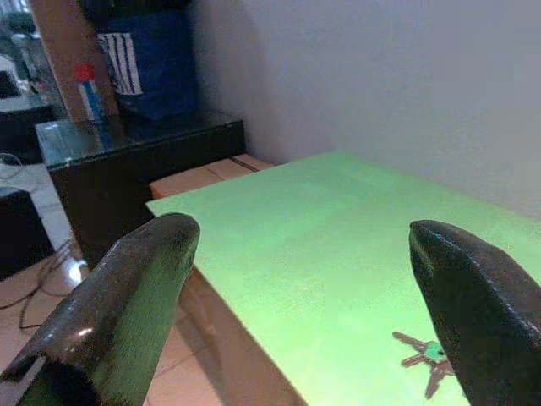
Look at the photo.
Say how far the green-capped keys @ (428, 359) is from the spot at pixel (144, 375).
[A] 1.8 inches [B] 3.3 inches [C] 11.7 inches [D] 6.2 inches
C
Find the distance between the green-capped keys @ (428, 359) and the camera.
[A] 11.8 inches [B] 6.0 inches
A
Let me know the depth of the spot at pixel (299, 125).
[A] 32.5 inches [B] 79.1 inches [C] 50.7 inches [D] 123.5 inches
A
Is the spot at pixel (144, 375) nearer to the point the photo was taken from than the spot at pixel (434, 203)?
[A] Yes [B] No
A
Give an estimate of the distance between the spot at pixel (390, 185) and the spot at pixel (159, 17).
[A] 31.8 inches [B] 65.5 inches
A
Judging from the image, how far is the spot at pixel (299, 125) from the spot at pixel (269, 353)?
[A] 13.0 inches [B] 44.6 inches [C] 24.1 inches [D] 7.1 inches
C
